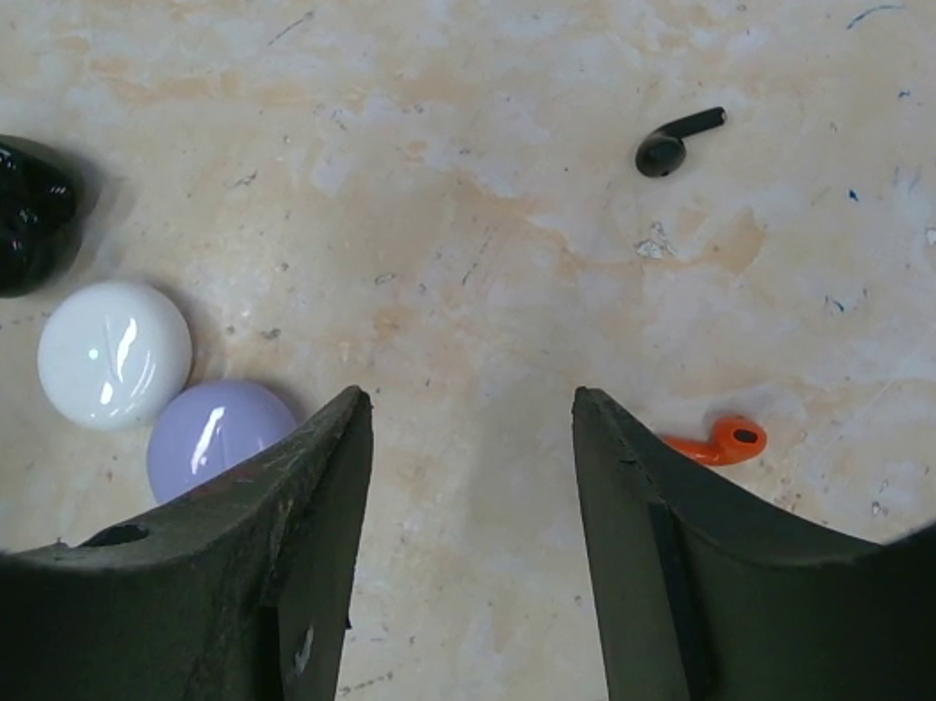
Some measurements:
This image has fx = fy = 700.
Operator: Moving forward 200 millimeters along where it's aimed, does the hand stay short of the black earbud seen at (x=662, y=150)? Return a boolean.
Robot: False
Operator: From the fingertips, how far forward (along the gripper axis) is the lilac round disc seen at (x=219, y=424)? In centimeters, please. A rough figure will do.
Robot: Around 3 centimeters forward.
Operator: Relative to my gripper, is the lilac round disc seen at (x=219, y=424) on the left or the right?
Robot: The lilac round disc seen at (x=219, y=424)? left.
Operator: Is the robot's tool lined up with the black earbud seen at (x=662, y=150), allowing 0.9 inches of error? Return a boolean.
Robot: False
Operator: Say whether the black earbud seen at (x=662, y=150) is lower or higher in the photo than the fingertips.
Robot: The black earbud seen at (x=662, y=150) is higher in the photo.
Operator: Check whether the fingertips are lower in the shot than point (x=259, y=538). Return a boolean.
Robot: False.
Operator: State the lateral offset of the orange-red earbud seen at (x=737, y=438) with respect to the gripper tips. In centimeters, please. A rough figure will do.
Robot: Something like 8 centimeters to the right.
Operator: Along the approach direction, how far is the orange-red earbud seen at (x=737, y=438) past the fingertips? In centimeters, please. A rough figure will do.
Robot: Still 2 centimeters.
